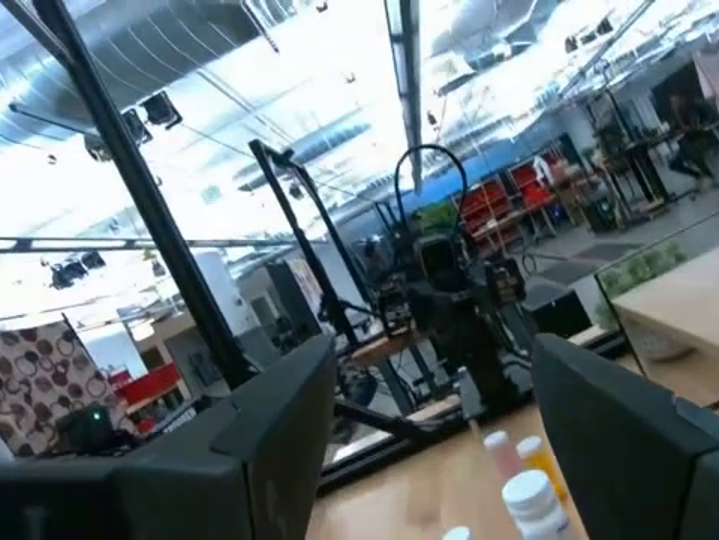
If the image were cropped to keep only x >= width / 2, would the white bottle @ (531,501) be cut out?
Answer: No.
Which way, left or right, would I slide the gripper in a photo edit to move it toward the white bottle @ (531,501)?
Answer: Right.
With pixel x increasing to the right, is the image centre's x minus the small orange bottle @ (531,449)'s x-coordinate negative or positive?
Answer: Negative.
